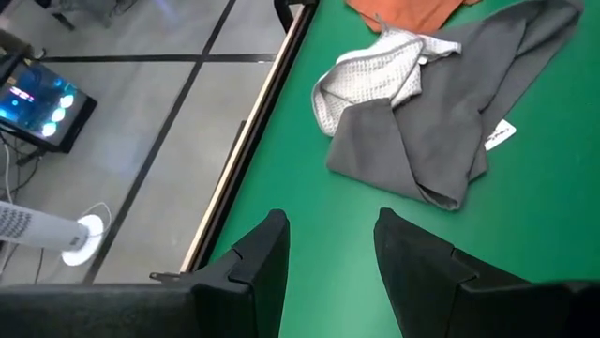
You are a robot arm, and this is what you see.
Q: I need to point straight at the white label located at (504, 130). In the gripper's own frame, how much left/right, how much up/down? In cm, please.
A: 26 centimeters to the right / 3 centimeters down
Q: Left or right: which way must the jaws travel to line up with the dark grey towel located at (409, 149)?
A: right
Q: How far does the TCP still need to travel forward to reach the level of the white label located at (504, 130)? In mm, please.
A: approximately 306 millimeters
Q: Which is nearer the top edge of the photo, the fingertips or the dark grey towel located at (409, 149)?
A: the dark grey towel located at (409, 149)
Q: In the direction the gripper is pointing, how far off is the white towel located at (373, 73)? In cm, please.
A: approximately 39 centimeters
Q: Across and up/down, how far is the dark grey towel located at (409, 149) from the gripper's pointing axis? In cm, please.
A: 14 centimeters to the right / 6 centimeters down
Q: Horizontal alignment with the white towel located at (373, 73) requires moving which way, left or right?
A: right
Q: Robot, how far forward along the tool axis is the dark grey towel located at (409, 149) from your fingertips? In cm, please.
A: approximately 31 centimeters
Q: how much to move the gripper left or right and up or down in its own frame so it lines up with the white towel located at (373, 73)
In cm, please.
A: 10 centimeters to the right / 4 centimeters up
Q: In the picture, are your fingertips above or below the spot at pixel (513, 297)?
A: above
